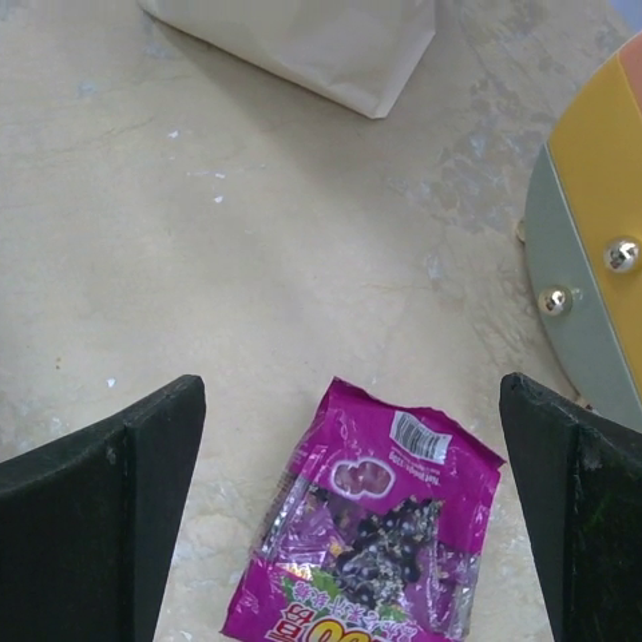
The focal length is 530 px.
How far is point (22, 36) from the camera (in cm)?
44.6
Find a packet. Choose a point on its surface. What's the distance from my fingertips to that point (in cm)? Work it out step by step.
Where the fingertips would meet: pixel (351, 383), depth ≈ 15.0 cm
Packet: pixel (365, 554), depth ≈ 30.7 cm
Forward = object depth − fingertip depth = 30.7 − 15.0 = 15.7 cm
Right of the fingertips ≈ 0.7 cm
Down from the fingertips ≈ 11.7 cm
Distance = √(forward² + right² + down²) = √(15.7² + 0.7² + 11.7²) = 19.6 cm
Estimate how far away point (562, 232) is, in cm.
36.4
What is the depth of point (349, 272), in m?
0.423
